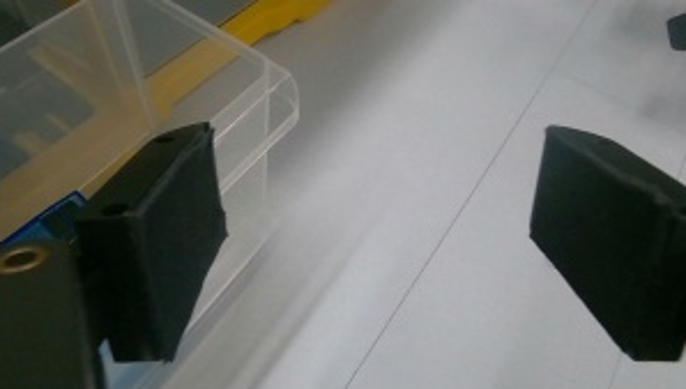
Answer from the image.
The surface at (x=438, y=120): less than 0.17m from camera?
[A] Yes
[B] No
B
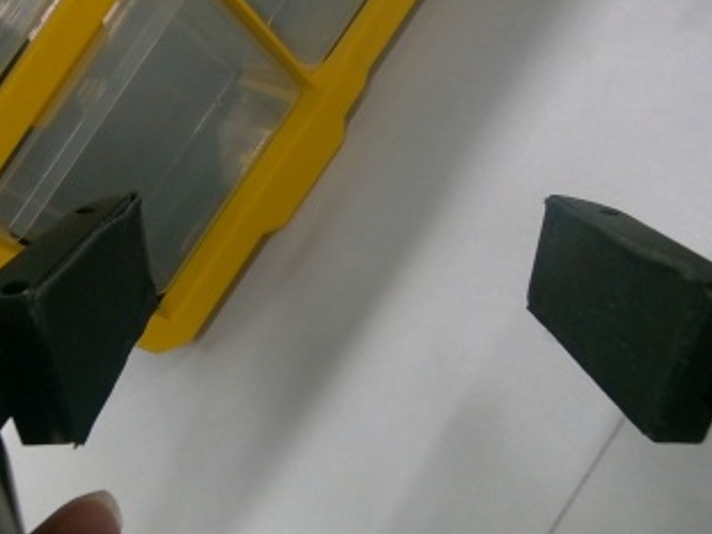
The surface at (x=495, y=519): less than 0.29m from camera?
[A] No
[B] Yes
B
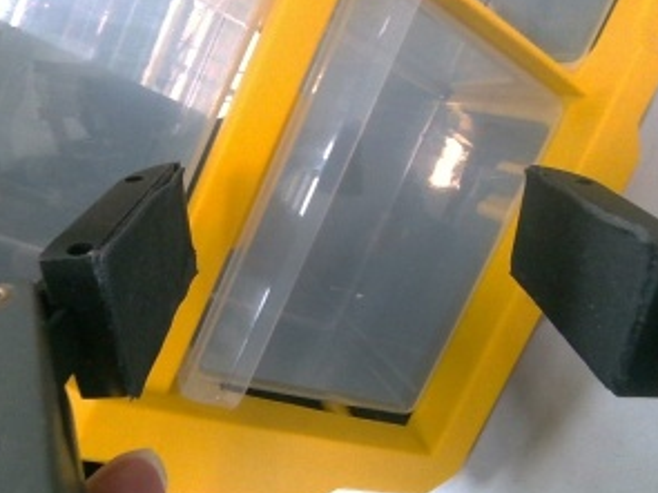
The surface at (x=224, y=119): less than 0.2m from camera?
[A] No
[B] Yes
B
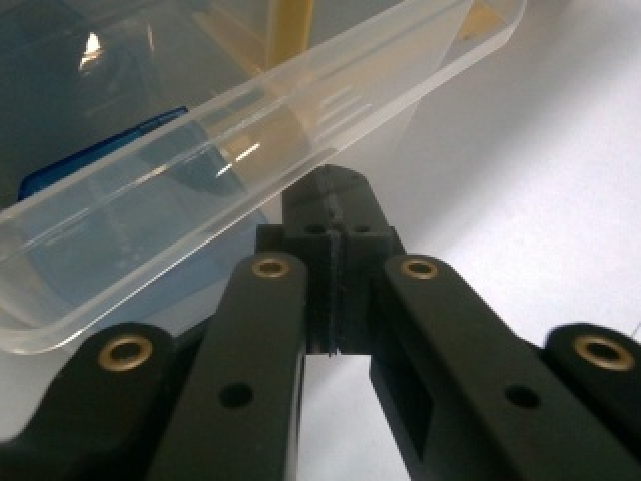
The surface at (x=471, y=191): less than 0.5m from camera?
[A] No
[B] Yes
B
